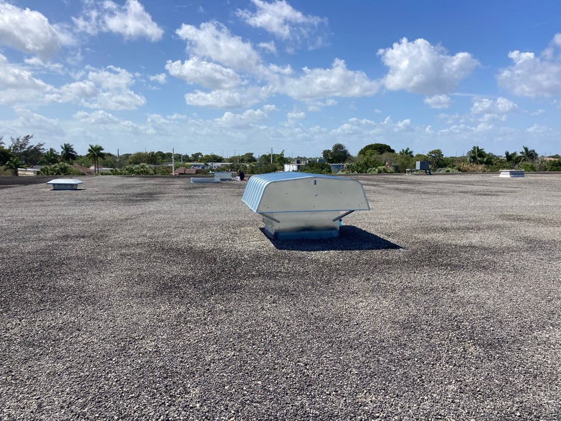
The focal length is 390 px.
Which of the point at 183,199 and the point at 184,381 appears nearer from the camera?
the point at 184,381

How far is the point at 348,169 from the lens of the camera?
152 ft

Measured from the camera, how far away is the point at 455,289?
18.0 feet

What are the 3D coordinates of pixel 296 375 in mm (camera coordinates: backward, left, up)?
(-3344, -136, -1402)

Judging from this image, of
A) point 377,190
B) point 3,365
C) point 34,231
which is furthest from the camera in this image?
point 377,190

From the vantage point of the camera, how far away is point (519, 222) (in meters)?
10.7

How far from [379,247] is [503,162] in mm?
63489

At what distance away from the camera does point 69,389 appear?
10.4 ft

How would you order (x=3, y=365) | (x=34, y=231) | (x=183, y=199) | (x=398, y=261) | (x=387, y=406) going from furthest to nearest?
(x=183, y=199)
(x=34, y=231)
(x=398, y=261)
(x=3, y=365)
(x=387, y=406)

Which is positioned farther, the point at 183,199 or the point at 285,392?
the point at 183,199

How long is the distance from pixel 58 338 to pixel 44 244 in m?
4.93

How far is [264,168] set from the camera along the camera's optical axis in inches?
1764

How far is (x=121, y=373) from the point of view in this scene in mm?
3375

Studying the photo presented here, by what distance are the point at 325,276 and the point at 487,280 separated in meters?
2.38

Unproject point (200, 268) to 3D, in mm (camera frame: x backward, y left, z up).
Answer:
(-6469, 1311, -946)

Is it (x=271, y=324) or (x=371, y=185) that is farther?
(x=371, y=185)

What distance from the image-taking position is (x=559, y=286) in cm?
559

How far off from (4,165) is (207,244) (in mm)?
57461

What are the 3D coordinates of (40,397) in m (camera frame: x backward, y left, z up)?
(-3.07, 1.88, -1.46)

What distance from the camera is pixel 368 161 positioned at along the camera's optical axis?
4875 centimetres

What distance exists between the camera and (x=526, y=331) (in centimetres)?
420

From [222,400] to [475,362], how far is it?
2.30m

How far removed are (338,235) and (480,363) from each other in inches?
209
